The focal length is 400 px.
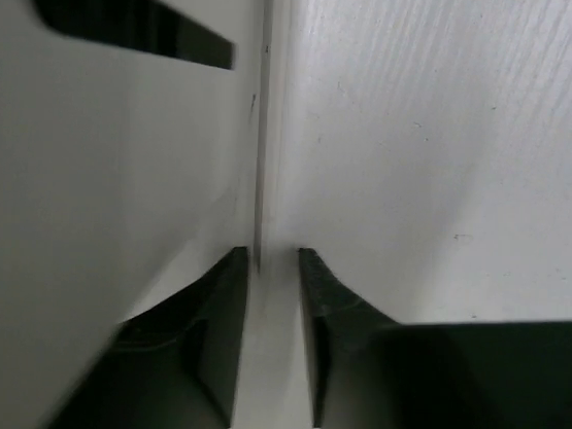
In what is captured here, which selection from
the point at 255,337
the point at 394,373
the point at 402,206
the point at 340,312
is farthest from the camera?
the point at 255,337

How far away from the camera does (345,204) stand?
143 mm

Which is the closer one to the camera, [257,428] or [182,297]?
[182,297]

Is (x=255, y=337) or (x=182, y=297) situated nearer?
(x=182, y=297)

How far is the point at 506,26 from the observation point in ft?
0.403

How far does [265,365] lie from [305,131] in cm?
9.7

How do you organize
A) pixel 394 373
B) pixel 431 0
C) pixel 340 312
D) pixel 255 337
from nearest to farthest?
pixel 394 373, pixel 340 312, pixel 431 0, pixel 255 337

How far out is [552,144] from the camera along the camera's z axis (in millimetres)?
133

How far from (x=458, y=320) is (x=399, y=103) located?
0.086 metres

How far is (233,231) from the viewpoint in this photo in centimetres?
14.9

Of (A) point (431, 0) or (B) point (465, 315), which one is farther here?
(B) point (465, 315)

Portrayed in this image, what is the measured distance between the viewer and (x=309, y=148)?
0.453ft

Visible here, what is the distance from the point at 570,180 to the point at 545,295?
0.146 ft

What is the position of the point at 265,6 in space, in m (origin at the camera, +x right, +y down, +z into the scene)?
(-0.006, -0.065, 0.125)

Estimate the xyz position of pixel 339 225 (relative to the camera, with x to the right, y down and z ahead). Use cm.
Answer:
(1.9, 0.4, 14.6)

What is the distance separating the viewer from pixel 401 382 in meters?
0.032

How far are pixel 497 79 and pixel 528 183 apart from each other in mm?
37

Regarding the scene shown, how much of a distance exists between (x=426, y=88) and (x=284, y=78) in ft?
0.151

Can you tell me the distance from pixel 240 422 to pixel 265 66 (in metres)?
0.148

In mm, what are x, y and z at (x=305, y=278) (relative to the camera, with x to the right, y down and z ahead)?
(5, 17, 109)

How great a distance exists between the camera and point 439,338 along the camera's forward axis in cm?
3.3

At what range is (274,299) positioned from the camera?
0.515ft

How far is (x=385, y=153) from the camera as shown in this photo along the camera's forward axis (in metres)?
0.137
